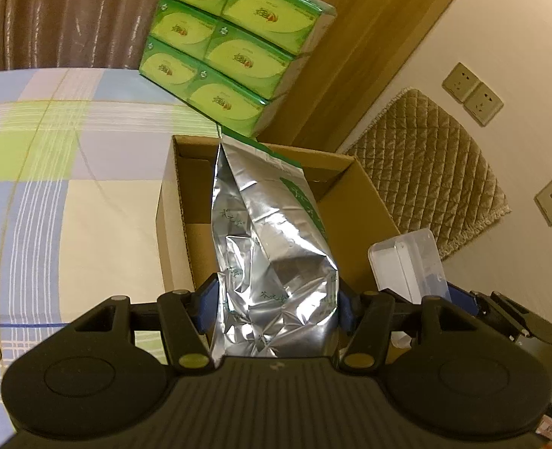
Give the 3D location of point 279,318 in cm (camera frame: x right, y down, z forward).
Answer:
(0.1, 4.3, 12.7)

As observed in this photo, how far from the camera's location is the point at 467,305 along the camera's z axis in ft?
0.598

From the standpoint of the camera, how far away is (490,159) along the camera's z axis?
529mm

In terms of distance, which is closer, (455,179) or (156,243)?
(156,243)

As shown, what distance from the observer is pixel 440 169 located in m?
0.590

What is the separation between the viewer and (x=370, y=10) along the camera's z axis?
49.3cm

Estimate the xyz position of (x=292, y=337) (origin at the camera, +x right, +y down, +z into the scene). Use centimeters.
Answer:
(0.7, 5.1, 12.1)

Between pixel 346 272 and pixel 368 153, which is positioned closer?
pixel 346 272

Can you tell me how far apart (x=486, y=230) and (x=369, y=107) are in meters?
0.504

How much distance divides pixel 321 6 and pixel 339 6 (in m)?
0.260

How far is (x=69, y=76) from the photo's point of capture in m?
0.354

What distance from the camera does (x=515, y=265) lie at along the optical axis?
0.496 m

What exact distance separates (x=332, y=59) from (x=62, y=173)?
60.8cm

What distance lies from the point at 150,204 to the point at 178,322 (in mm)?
266

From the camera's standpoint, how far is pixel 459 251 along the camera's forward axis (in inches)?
24.62

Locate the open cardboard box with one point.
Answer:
[169, 213]

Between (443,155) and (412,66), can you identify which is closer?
(443,155)

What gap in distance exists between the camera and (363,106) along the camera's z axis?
2.590ft
